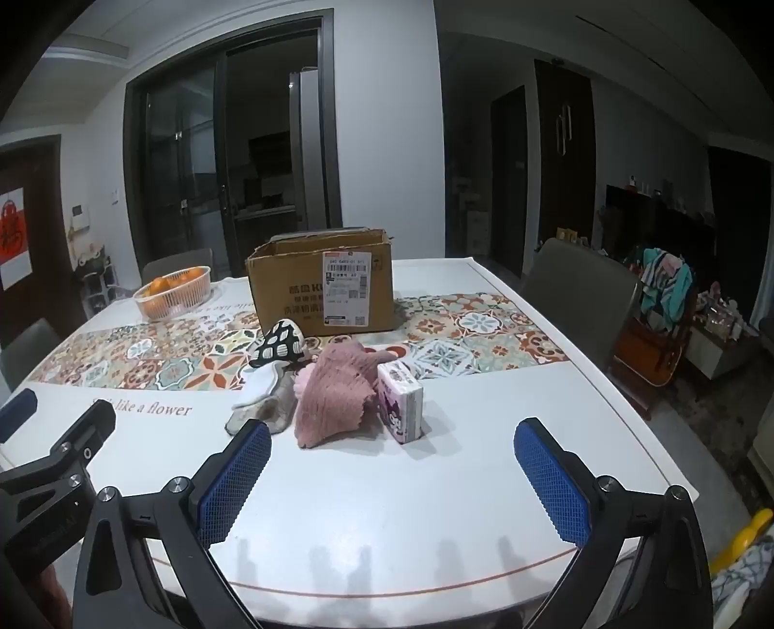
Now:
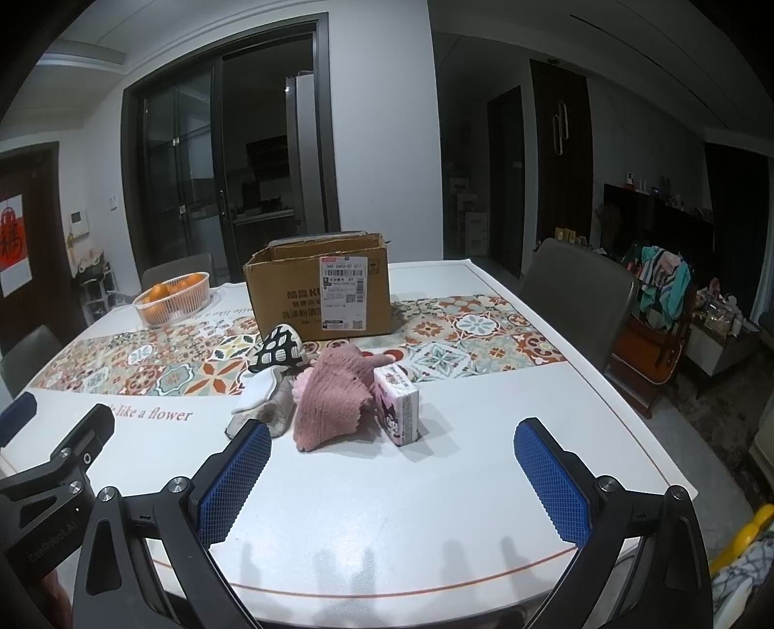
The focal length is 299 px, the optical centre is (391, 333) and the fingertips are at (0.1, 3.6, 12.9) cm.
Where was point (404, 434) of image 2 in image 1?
[407, 431]
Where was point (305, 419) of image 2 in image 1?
[306, 416]
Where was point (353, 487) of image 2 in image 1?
[354, 485]
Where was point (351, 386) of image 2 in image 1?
[354, 382]
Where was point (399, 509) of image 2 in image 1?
[400, 508]
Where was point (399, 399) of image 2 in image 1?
[403, 396]
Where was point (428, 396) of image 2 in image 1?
[430, 393]
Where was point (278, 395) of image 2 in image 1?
[280, 390]
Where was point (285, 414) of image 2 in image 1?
[286, 410]
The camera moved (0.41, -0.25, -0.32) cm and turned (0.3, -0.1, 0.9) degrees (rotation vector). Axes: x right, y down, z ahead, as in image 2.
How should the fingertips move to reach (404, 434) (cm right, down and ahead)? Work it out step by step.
In image 1: (407, 431)
Lens distortion: small
Without the rotation = (407, 431) rotated by (-0.3, 0.1, -0.9) degrees = (409, 432)
Parallax in x = 409 - 404 = 5 px, too small to triangulate
Estimated depth ≈ 28.9 cm
Right of the camera ≈ 1.4 cm
Down from the camera ≈ 10.1 cm
From the fingertips = (right, down, depth) - fingertips = (1.4, 10.1, 28.9) - (0.1, 3.6, 12.9) = (1.3, 6.5, 16.0) cm
Between the fingers? no
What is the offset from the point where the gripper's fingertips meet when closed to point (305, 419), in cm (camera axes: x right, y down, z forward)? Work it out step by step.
In image 1: (306, 416)
Lens distortion: small
Without the rotation = (306, 416) rotated by (-0.3, 0.1, -0.9) degrees = (308, 419)
Parallax in x = 308 - 305 = 3 px, too small to triangulate
Estimated depth ≈ 28.6 cm
Right of the camera ≈ -8.7 cm
Down from the camera ≈ 8.8 cm
From the fingertips = (right, down, depth) - fingertips = (-8.7, 8.8, 28.6) - (0.1, 3.6, 12.9) = (-8.8, 5.2, 15.7) cm
Between the fingers? no
